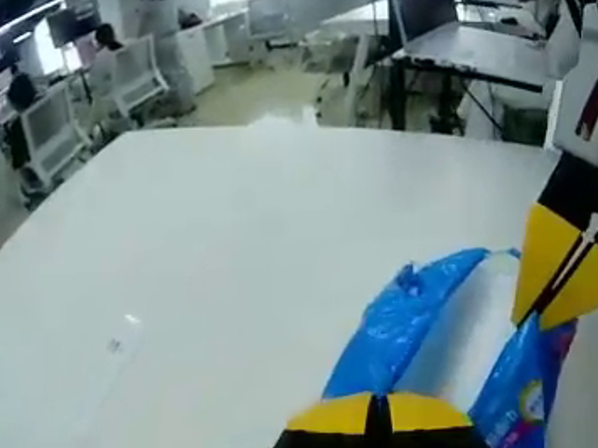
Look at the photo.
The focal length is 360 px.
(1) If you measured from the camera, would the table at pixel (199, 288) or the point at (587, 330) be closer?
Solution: point at (587, 330)
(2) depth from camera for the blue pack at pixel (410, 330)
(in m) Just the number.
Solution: 0.132
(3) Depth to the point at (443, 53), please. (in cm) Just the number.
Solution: 53.7
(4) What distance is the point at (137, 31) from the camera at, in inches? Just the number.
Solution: 110.4
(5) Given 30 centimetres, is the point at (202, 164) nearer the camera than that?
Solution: Nope
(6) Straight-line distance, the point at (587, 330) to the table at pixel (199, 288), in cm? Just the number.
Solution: 39.8
